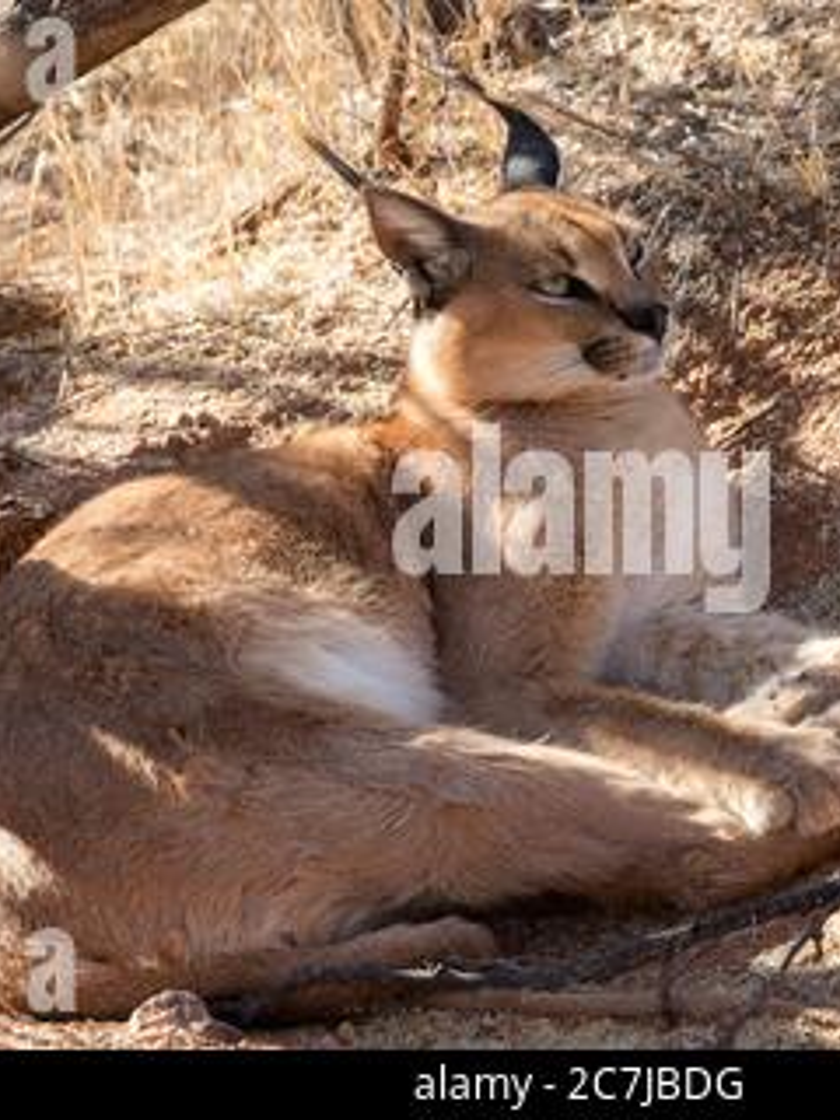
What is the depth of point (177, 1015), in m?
4.461
